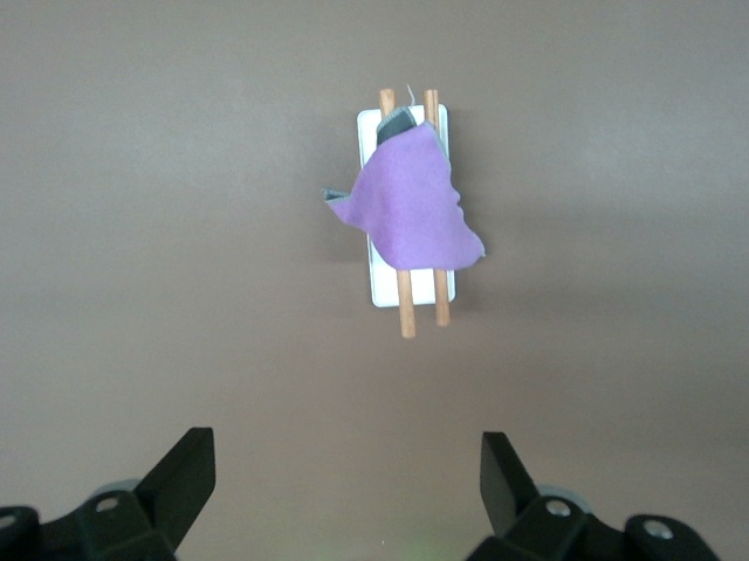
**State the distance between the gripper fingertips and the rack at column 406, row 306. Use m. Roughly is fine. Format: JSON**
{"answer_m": 0.30}

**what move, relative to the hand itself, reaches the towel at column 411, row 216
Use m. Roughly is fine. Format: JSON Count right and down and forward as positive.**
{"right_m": 0.04, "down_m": -0.10, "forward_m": 0.28}

